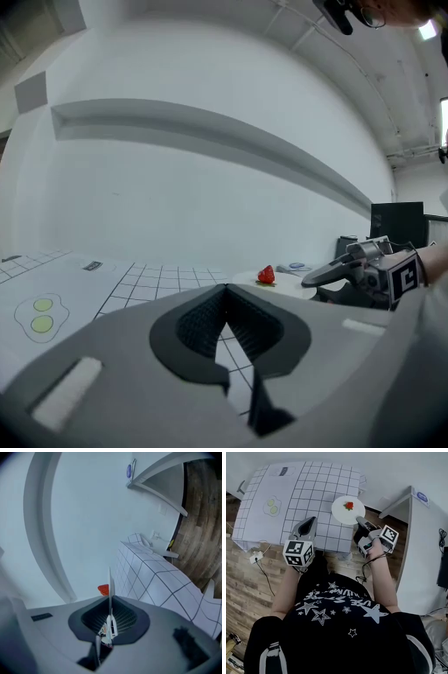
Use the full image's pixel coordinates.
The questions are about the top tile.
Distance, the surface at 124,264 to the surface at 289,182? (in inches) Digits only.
39.6
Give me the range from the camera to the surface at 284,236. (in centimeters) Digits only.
80.5
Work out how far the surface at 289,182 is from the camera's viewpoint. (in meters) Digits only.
0.799
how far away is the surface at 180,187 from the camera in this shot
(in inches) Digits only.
24.2
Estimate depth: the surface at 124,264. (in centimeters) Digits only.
44.8
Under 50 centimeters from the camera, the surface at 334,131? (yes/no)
no
